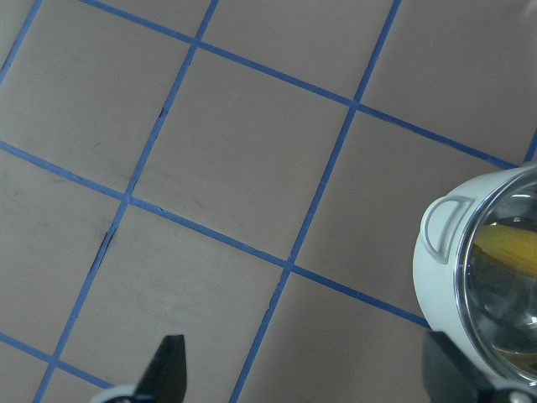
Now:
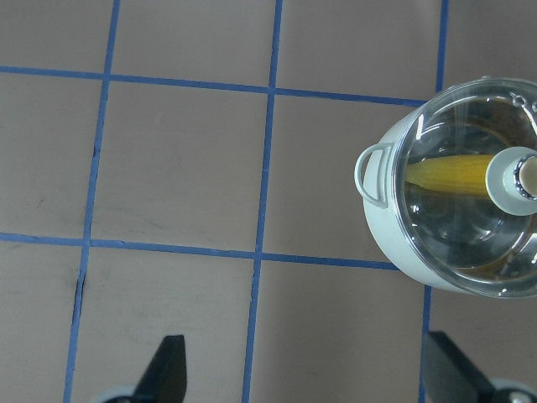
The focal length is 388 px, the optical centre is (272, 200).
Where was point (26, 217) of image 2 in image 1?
[77, 156]
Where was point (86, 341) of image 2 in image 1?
[97, 294]
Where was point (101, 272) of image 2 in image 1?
[132, 232]
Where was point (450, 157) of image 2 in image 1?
[524, 231]
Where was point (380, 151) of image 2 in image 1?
[455, 203]
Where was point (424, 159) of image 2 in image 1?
[495, 223]
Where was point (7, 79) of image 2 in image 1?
[101, 16]
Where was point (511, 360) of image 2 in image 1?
out of view
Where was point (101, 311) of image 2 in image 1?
[120, 269]
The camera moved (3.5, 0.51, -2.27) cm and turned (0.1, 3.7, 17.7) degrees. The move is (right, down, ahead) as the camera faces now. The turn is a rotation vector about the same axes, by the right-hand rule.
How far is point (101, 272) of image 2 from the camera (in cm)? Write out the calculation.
Match in image 1: (132, 232)
Lens distortion: small
Without the rotation = (132, 232) rotated by (-0.1, -3.7, -17.7) degrees = (120, 279)
Disparity in x = 120 - 101 = 19 px
Pixels from centre = 120 - 272 = -152 px
Depth = (focal length * move right - pixels from centre * move ahead) / disparity = (388 * 3.5 - (-152) * (-2.27)) / 19 = (1358 - 345.04) / 19 = 1012.96 / 19 = 53.3 cm
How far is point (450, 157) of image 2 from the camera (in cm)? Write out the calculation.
Match in image 1: (524, 231)
Lens distortion: small
Without the rotation = (524, 231) rotated by (-0.1, -3.7, -17.7) degrees = (488, 159)
Disparity in x = 488 - 450 = 38 px
Pixels from centre = 488 - 272 = 216 px
Depth = (focal length * move right - pixels from centre * move ahead) / disparity = (388 * 3.5 - 216 * (-2.27)) / 38 = (1358 - (-490.32)) / 38 = 1848.32 / 38 = 48.6 cm
